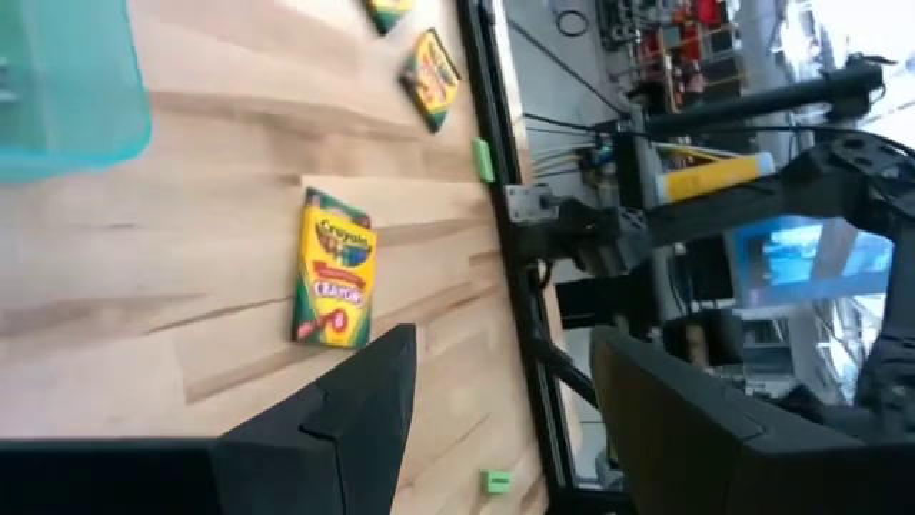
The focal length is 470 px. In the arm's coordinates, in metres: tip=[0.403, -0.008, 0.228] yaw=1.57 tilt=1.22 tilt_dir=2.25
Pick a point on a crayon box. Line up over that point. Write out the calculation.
Crayon box: at (335, 281)
Spot straight below the gripper: (40, 366)
Error right in the image ≈ 0.153 m
Error up in the image ≈ 0.070 m
Image right, in the arm's axes = (cos(yaw), sin(yaw)) = (cos(1.57), sin(1.57)) = (0.001, 1.000)
Image up, in the arm's axes = (-sin(yaw), cos(yaw)) = (-1.000, 0.001)
Move = error right * image right + error up * image up = 0.153 * (0.001, 1.000) + 0.070 * (-1.000, 0.001) = (-0.070, 0.153) m
Goal = tip + move = (0.403, -0.008) + (-0.070, 0.153) = (0.333, 0.145) m
Distance to move = sqrt((-0.070)^2 + 0.153^2) = 0.168 m
Lined up already (within 0.02 m)? 0.168 >= 0.02, so no
